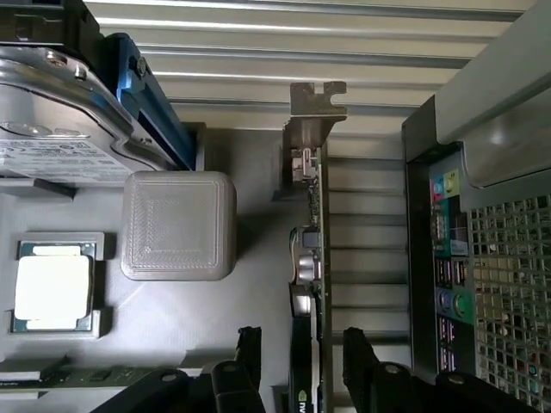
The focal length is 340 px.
Subtracting the camera distance of the processor from that of the grey square block at x=179, y=225, is the result negative or positive? -> Negative.
If the image were displayed upside down on a monitor, which of the gpu or the silver hard drive would a viewer see further up the screen? -> The gpu.
Would tapping the processor from the right move it closer to the middle of the image? -> No.
With x increasing toward the image's left edge, which of the grey square block at x=179, y=225 or the gpu has the smaller x? -> The gpu.
Starting from the middle of the photo, should the arm slide left or right to avoid the silver hard drive? -> Right.
If the grey square block at x=179, y=225 and the gpu swapped places, which way would the gpu have to move across the image, left or right? -> Left.
